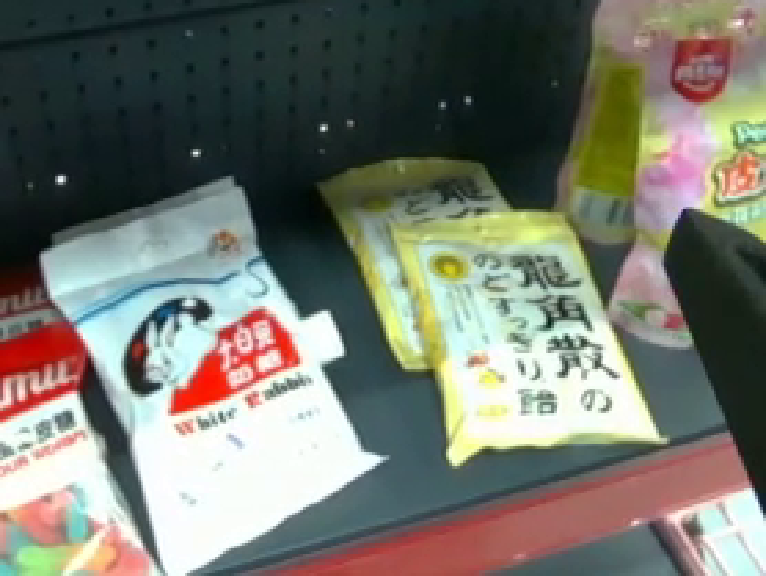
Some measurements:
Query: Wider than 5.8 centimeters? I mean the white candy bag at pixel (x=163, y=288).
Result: yes
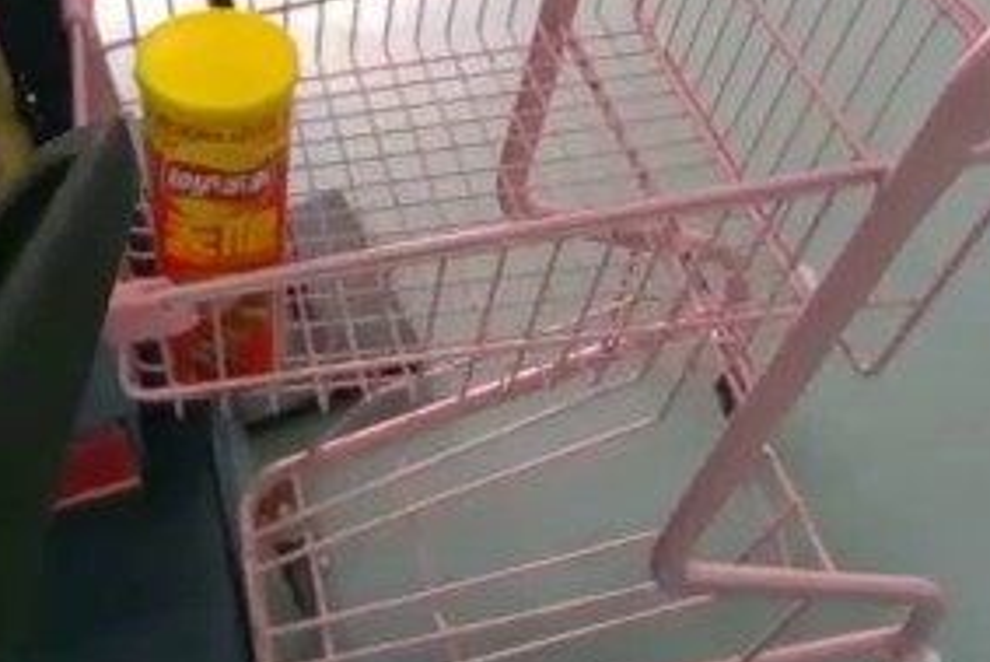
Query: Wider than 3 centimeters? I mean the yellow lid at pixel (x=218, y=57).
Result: yes
